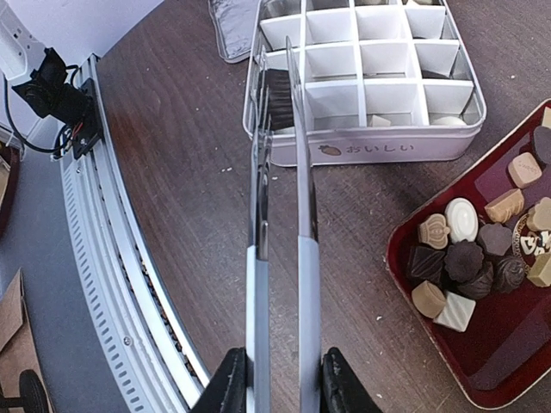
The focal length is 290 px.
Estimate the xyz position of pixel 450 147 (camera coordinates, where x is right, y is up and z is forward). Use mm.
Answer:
(129, 43, 191)

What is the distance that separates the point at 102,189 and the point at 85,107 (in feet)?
0.60

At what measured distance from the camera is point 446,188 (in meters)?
0.19

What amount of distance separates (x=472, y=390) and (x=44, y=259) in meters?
0.57

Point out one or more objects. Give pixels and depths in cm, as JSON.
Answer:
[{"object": "chocolate", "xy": [465, 258], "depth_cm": 17.2}, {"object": "white divided tin", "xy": [371, 151], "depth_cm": 21.4}, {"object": "dark red tray", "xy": [516, 344], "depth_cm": 15.5}]

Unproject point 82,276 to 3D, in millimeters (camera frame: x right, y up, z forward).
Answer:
(-262, -96, 320)

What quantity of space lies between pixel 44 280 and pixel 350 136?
1.601 feet

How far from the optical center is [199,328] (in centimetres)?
25.0

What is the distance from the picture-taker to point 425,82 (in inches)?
7.25

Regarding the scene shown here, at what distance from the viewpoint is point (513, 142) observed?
0.19 metres

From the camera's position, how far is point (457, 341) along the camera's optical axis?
17.4 cm

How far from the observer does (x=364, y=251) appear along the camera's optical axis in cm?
22.1

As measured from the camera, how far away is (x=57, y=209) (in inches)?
15.14

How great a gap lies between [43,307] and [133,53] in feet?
1.52

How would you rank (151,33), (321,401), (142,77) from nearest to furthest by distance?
(321,401) → (142,77) → (151,33)

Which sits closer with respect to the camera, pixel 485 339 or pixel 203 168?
pixel 485 339

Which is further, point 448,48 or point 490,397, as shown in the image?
point 448,48

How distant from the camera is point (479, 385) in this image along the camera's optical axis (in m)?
0.16
